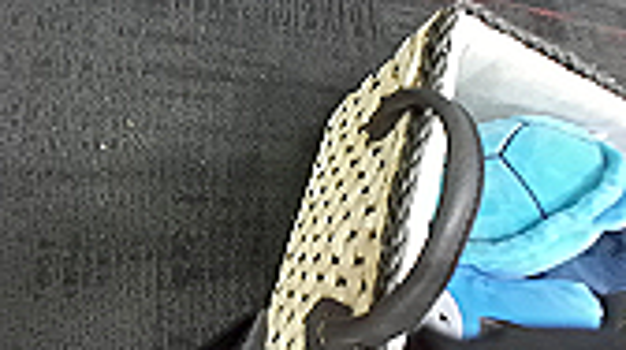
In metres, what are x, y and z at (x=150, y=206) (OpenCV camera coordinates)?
(-0.134, 0.019, 0.283)

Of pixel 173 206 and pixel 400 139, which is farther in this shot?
pixel 173 206

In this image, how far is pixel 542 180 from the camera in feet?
0.648

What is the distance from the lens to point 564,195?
0.193 meters

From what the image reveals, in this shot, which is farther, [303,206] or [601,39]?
[601,39]

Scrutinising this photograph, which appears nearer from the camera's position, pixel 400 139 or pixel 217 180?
pixel 400 139

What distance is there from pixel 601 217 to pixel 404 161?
4.76 inches

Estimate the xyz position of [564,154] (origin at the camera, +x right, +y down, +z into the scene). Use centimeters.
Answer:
(15.7, -1.8, 20.3)

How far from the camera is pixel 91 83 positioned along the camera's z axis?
0.953ft

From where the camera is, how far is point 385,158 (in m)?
0.202

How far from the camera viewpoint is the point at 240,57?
0.342m

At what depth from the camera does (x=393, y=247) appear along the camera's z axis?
0.543 ft

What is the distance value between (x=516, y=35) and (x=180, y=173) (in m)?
0.276

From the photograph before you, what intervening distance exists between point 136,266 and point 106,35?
211 millimetres

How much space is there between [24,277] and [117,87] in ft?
0.552

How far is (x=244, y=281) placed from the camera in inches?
11.59

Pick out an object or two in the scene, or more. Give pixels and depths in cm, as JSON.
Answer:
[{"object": "blue plush toy", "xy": [542, 199], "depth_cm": 19.4}, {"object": "dark loop handle", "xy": [449, 214], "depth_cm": 11.5}]

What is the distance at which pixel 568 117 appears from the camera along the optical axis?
250 mm
